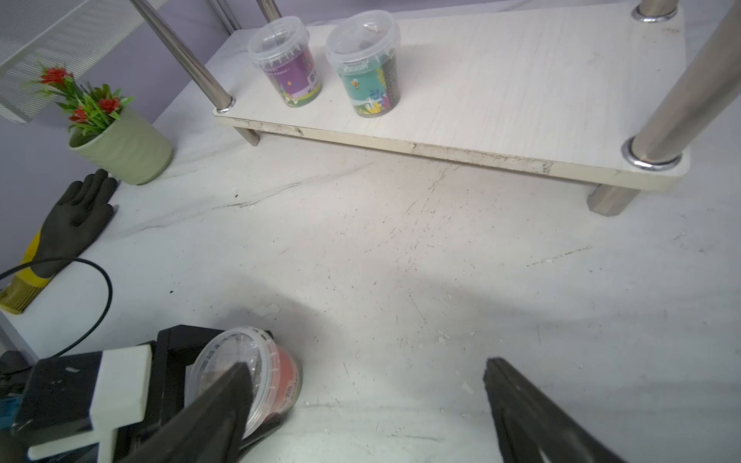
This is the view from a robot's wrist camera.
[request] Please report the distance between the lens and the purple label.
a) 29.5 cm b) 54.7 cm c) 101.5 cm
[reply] a
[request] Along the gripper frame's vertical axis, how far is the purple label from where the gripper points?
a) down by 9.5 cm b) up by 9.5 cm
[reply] b
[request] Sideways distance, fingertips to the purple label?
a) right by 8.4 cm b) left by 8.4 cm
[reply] b
